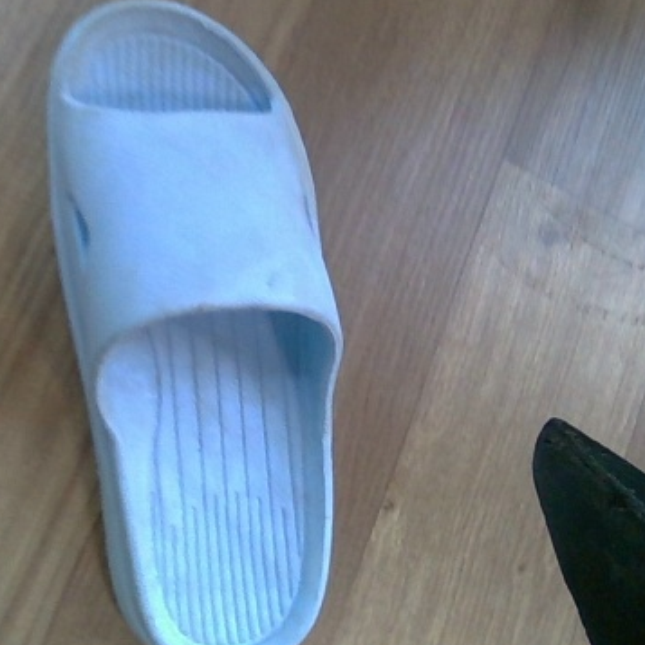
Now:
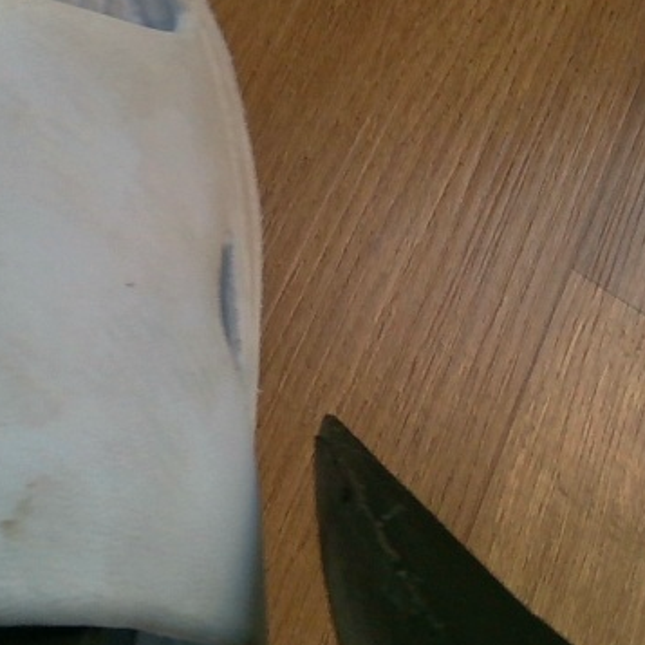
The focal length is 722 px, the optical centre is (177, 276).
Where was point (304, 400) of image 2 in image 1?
[379, 226]
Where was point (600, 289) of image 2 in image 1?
[518, 167]
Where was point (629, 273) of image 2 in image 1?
[533, 159]
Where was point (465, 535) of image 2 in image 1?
[456, 285]
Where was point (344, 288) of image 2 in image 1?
[393, 174]
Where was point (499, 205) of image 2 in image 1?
[465, 130]
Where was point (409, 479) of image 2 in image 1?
[429, 258]
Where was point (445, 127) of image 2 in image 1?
[436, 94]
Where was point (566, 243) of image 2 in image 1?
[499, 146]
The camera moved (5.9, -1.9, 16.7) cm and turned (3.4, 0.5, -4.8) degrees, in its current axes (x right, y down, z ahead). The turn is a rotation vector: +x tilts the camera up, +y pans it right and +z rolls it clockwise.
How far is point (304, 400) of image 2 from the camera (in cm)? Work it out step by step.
In image 1: (379, 226)
Lens distortion: small
With the camera's turn undone = (379, 226) rotated by (-3.4, -0.5, 4.8) degrees = (374, 286)
Disparity in y = 286 − 400 = -114 px
Pixels from centre = 286 − 276 = 10 px
Depth = (focal length × move down − pixels from centre × move ahead) / disparity = (722 × (-1.9) − 10 × 16.7) / (-114) = (-1371.8 − 167) / (-114) = -1538.8 / (-114) = 13.5 cm
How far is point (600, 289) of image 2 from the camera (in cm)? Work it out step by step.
In image 1: (518, 167)
Lens distortion: small
With the camera's turn undone = (518, 167) rotated by (-3.4, -0.5, 4.8) degrees = (514, 239)
Disparity in x = 514 − 600 = -86 px
Pixels from centre = 514 − 177 = 337 px
Depth = (focal length × move right − pixels from centre × move ahead) / disparity = (722 × 5.9 − 337 × 16.7) / (-86) = (4259.8 − 5627.9) / (-86) = -1368.1 / (-86) = 15.9 cm
